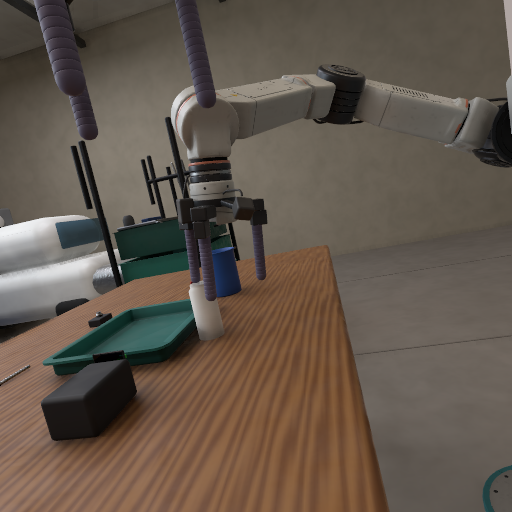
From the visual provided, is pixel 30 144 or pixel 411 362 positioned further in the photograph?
pixel 30 144

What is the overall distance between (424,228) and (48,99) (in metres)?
6.286

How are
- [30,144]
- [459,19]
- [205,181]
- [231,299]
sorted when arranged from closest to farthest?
[205,181], [231,299], [459,19], [30,144]

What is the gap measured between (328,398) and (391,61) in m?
5.747

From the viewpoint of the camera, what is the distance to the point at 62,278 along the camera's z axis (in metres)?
3.910

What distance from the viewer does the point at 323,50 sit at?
513.7 centimetres

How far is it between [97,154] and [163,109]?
1.350 meters

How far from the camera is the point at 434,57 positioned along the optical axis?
194.06 inches

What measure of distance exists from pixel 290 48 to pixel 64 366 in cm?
565.7

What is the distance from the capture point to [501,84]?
4856 millimetres

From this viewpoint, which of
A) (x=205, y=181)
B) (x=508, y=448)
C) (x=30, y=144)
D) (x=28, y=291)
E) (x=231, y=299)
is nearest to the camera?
(x=205, y=181)

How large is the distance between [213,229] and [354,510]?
242.3cm

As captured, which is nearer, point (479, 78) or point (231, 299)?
point (231, 299)

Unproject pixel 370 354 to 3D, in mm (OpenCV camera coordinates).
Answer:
(685, 589, 2165)

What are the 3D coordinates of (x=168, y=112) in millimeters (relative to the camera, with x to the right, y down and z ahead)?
(-1364, -2237, 5643)

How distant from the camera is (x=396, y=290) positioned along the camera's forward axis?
3271 millimetres

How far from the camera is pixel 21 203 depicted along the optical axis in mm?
6329

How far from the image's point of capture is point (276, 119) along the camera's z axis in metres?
0.630

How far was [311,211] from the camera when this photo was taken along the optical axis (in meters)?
5.545

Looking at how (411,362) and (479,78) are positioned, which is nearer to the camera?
(411,362)

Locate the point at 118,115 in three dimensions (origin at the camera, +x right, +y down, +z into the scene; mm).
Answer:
(-2196, -2243, 5780)

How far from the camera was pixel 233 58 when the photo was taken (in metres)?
5.352

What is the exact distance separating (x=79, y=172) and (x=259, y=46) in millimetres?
4160
